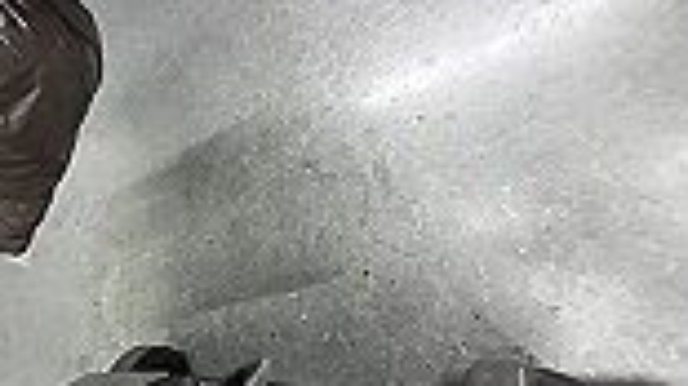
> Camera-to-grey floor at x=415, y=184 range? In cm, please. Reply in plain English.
The camera sees the grey floor at x=415, y=184 at a depth of 55.7 cm.
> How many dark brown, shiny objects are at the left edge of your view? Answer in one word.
One
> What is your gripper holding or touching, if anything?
Nothing can be seen held in your gripper.
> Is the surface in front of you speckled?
Yes, it's speckled.
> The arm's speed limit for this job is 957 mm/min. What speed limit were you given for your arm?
957 mm/min
